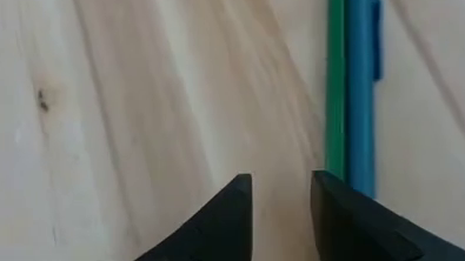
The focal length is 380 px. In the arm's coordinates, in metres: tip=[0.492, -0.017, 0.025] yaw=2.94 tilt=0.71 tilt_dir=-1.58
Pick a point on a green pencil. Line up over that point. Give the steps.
Green pencil: at (336, 160)
Going straight down, the gripper lands at: (285, 201)
Error right in the image ~ 0.018 m
Error up in the image ~ 0.013 m
Image right, in the arm's axes = (cos(yaw), sin(yaw)) = (cos(2.94), sin(2.94)) = (-0.980, 0.200)
Image up, in the arm's axes = (-sin(yaw), cos(yaw)) = (-0.200, -0.980)
Move = error right * image right + error up * image up = 0.018 * (-0.980, 0.200) + 0.013 * (-0.200, -0.980) = (-0.020, -0.009) m
New position = tip + move = (0.492, -0.017) + (-0.020, -0.009) = (0.472, -0.026) m
Length of the move = sqrt((-0.020)**2 + (-0.009)**2) = 0.022 m
Lined up before the move (within 0.02 m)? 0.022 >= 0.02, so no
